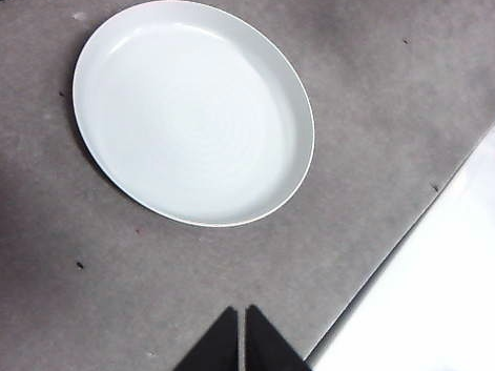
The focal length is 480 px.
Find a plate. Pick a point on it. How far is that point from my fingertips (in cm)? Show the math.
Where the fingertips would meet: at (246, 320), depth ≈ 12.3 cm
Plate: at (193, 109), depth ≈ 37.0 cm
Forward = object depth - fingertip depth = 37.0 - 12.3 = 24.7 cm
Right of the fingertips ≈ -3.9 cm
Down from the fingertips ≈ -10.4 cm
Straight-line distance = sqrt(forward^2 + right^2 + down^2) = sqrt(24.7^2 + (-3.9)^2 + (-10.4)^2) = 27.1 cm
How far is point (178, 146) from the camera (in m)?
0.355
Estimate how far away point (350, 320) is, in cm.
36.8
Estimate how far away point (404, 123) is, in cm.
46.0
